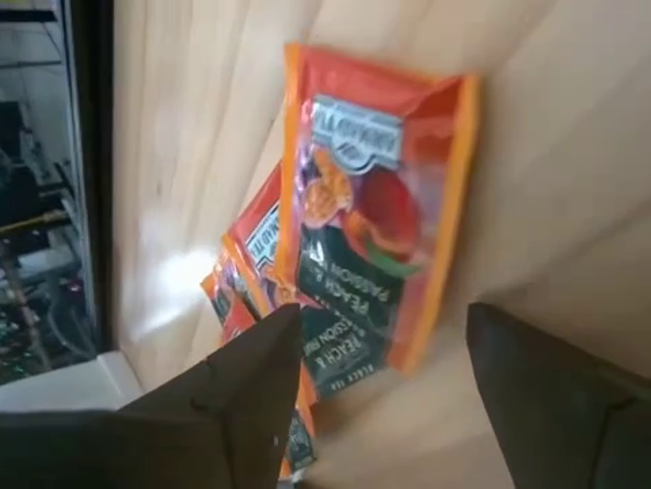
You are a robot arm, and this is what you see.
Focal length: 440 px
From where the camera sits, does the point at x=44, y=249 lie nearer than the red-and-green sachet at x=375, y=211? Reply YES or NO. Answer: NO
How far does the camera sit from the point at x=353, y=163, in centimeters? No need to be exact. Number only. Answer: 11
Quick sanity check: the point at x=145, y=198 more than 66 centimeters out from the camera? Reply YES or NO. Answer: NO
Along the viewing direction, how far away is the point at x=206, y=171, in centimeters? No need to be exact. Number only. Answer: 20
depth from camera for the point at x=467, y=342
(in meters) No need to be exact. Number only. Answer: 0.11
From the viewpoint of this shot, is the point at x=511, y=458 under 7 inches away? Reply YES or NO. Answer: YES
